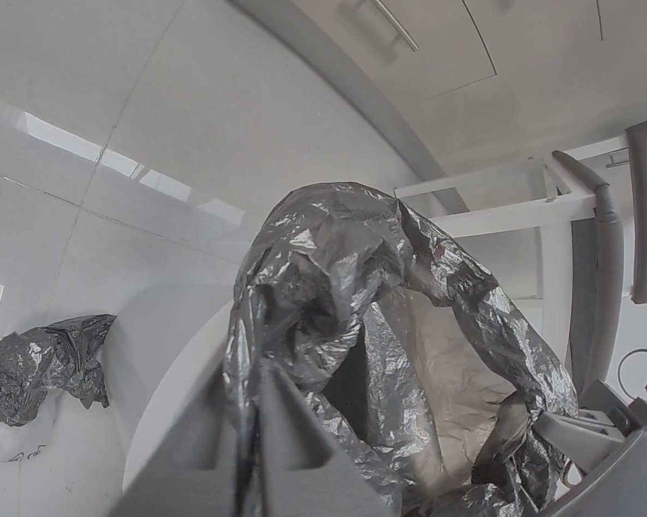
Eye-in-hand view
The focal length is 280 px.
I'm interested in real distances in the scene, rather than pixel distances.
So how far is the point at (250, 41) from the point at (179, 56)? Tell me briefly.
It's about 16.4 cm.
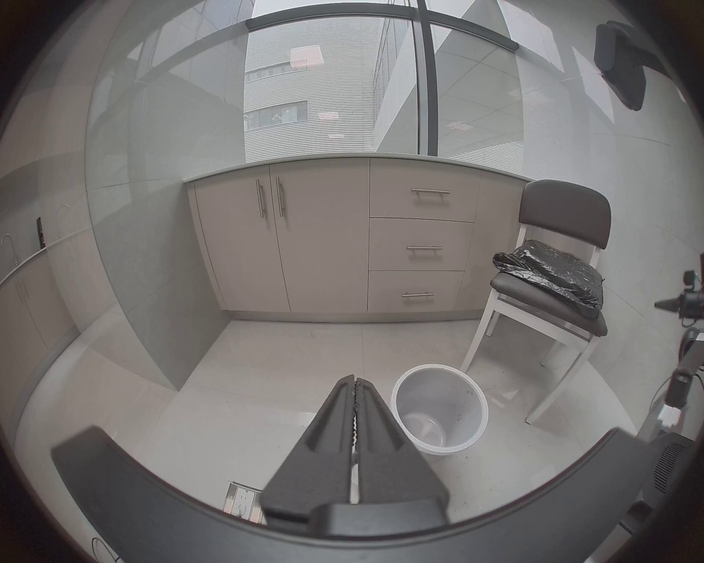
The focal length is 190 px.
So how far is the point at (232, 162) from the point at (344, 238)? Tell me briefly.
It's about 86.4 cm.
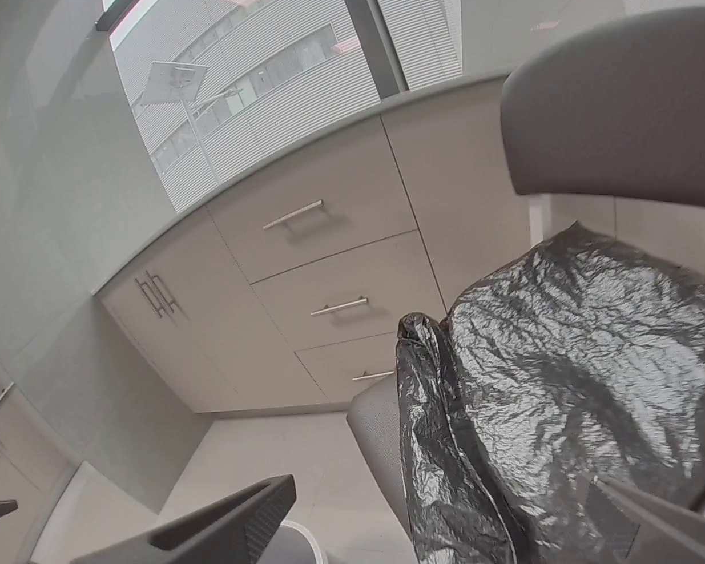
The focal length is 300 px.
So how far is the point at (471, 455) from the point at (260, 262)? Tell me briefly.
It's about 63.4 cm.
